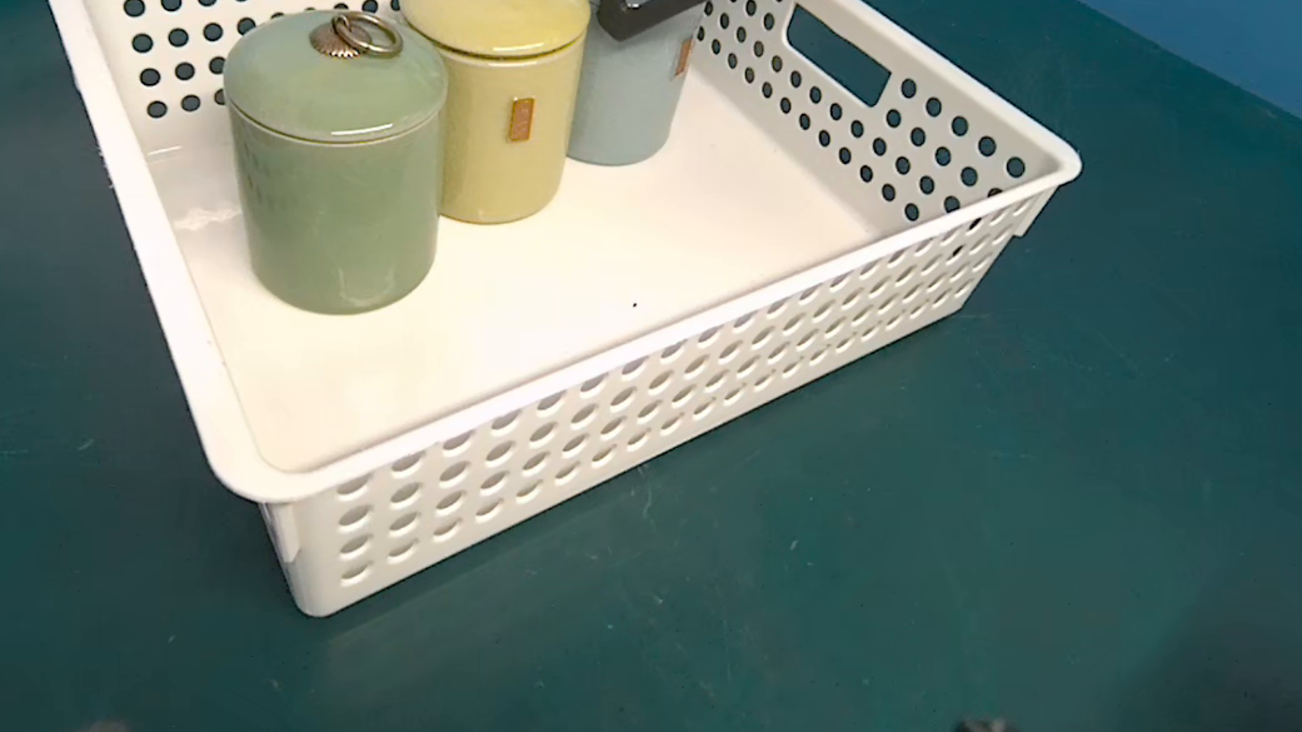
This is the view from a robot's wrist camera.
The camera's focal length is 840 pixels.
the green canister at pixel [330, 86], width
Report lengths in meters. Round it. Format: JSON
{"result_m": 0.07}
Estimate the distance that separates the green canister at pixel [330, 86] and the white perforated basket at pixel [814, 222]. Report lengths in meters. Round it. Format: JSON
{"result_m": 0.24}
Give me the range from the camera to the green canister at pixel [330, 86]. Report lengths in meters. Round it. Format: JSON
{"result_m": 0.28}
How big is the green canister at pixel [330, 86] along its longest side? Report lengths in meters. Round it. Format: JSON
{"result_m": 0.10}
